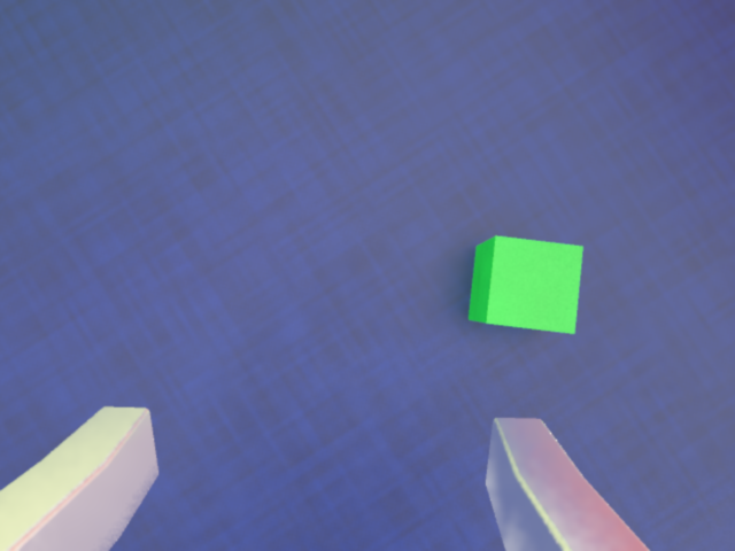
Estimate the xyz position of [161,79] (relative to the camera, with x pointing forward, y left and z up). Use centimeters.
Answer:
(26.4, 11.3, 10.7)

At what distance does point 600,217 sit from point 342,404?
17.0 centimetres

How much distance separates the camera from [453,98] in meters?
0.262

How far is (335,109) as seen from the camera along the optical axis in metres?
0.262

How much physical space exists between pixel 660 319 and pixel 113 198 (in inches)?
11.85

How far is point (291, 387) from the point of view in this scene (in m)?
0.254

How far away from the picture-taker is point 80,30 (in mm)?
265

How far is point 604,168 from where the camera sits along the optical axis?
260 mm

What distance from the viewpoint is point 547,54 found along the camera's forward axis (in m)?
0.264

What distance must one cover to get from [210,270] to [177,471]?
10.7 cm

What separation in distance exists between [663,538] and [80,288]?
33.3 centimetres

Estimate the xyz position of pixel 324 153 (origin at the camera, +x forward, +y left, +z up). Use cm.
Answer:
(26.1, 2.3, 6.6)

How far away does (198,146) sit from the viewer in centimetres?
26.2

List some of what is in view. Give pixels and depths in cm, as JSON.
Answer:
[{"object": "block", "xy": [526, 284], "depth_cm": 21.7}]

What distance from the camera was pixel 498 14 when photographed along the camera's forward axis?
0.265 metres
